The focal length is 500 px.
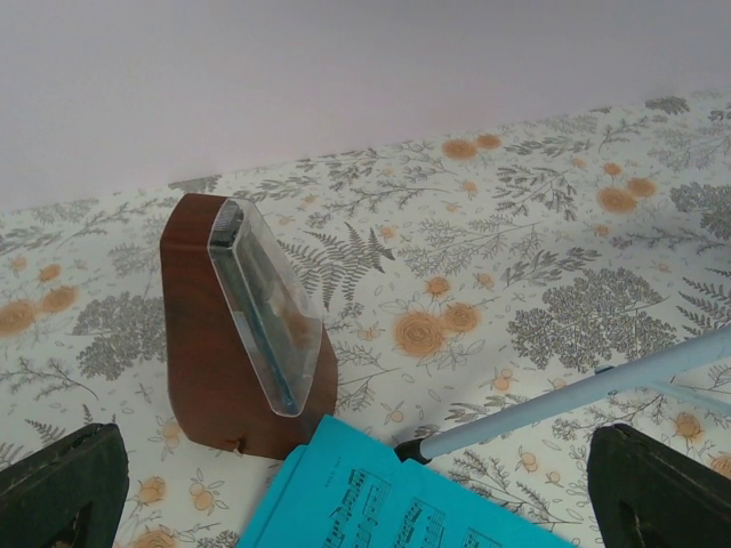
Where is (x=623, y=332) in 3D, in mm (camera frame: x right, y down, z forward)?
(221, 50, 431)

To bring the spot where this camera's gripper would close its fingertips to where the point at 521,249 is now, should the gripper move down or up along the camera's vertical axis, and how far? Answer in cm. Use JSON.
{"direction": "up", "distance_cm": 5.8}

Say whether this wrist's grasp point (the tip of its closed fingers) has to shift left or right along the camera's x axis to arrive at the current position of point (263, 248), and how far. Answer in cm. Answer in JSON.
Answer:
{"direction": "left", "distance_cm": 5.4}

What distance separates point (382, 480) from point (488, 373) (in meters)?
0.13

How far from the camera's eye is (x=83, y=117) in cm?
46.7

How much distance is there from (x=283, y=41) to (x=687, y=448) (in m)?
0.48

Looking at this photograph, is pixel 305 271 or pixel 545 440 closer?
pixel 545 440

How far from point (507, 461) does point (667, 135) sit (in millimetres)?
479

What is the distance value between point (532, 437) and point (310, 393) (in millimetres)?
174

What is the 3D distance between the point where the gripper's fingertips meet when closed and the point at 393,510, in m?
0.26

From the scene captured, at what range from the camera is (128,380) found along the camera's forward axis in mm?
395

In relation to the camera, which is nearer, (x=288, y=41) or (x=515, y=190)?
(x=288, y=41)

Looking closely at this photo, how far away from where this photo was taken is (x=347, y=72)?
51.3 centimetres

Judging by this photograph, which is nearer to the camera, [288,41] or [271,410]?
[271,410]

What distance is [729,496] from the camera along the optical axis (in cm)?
6.5

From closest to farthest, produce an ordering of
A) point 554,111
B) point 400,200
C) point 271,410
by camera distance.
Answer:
1. point 271,410
2. point 400,200
3. point 554,111

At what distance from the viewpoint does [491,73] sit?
0.56 metres

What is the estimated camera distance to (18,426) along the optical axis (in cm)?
37.0

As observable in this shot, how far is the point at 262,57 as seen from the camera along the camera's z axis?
47.5 cm

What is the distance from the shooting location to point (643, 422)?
38.0 cm

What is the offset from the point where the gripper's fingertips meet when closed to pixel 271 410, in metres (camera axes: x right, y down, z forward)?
(-0.059, 0.053, 0.219)

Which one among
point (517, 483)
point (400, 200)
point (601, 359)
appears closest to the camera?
point (517, 483)

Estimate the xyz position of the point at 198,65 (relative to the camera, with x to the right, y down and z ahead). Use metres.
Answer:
(-0.160, -0.199, 0.463)

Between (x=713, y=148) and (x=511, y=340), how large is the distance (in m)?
0.40

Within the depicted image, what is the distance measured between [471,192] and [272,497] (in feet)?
1.20

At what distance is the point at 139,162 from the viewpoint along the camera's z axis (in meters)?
0.52

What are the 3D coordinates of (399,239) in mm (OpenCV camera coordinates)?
(33, -35, 499)
